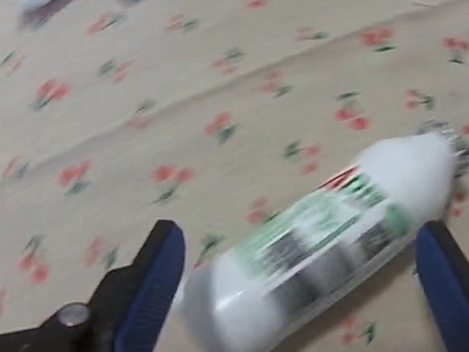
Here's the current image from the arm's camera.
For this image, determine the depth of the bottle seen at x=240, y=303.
The camera is 11.9 centimetres from the bottle seen at x=240, y=303.
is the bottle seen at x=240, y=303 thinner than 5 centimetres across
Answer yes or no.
yes
